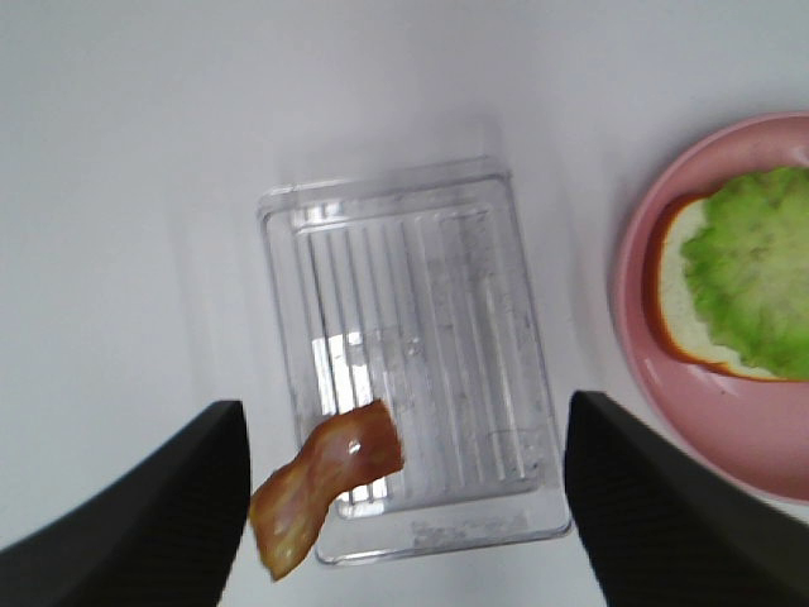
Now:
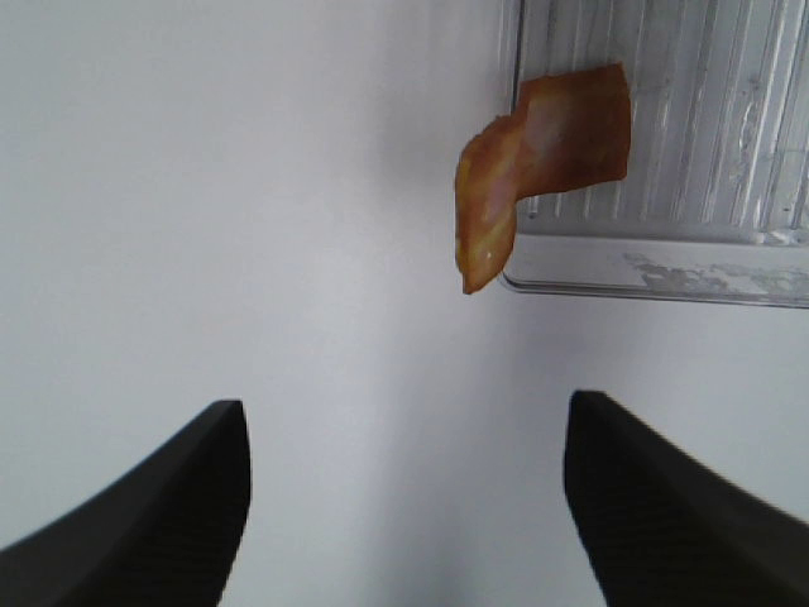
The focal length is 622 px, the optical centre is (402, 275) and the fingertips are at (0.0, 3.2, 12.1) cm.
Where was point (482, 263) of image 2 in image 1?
[283, 559]
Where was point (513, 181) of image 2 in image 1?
[301, 499]
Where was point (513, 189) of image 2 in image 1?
[304, 502]
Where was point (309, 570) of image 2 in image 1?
out of view
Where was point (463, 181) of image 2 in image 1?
[254, 515]
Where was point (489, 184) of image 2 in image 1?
[277, 510]
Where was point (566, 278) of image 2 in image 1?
[365, 550]
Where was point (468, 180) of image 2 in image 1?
[256, 514]
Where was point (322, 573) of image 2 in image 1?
out of view
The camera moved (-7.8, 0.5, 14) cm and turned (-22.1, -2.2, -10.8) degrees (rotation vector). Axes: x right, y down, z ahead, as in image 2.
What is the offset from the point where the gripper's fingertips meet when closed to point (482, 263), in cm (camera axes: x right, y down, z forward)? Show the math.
Match in image 1: (283, 559)
Lens distortion: small
Corrected for the turn = (283, 559) rotated by (22.1, 2.2, 10.8) degrees = (292, 280)
Disparity in x = 292 − 482 = -190 px
Pixels from centre = 292 − 402 = -110 px
Depth = (focal length × move right − pixels from centre × move ahead) / disparity = (622 × (-7.8) − (-110) × 14) / (-190) = (-4851.6 − (-1540)) / (-190) = -3311.6 / (-190) = 17.4 cm
Right of the camera = (x − centre x) × depth / focal length = (482 − 402) × 17.4 / 622 = 2.2 cm
Down from the camera = (y − centre y) × depth / focal length = (263 − 275) × 17.4 / 622 = -0.3 cm
From the fingertips = (right, down, depth) − fingertips = (2.2, -0.3, 17.4) − (0.0, 3.2, 12.1) = (2.2, -3.5, 5.3) cm
Between the fingers? no
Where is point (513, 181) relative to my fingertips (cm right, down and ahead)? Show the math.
Match in image 1: (301, 499)
Lens distortion: small
Corrected for the turn = (301, 499) rotated by (22.1, 2.2, 10.8) degrees = (314, 232)
Disparity in x = 314 − 513 = -199 px
Pixels from centre = 314 − 402 = -88 px
Depth = (focal length × move right − pixels from centre × move ahead) / disparity = (622 × (-7.8) − (-88) × 14) / (-199) = (-4851.6 − (-1232)) / (-199) = -3619.6 / (-199) = 18.2 cm
Right of the camera = (x − centre x) × depth / focal length = (513 − 402) × 18.2 / 622 = 3.2 cm
Down from the camera = (y − centre y) × depth / focal length = (181 − 275) × 18.2 / 622 = -2.8 cm
From the fingertips = (right, down, depth) − fingertips = (3.2, -2.8, 18.2) − (0.0, 3.2, 12.1) = (3.2, -6.0, 6.1) cm
Between the fingers? no
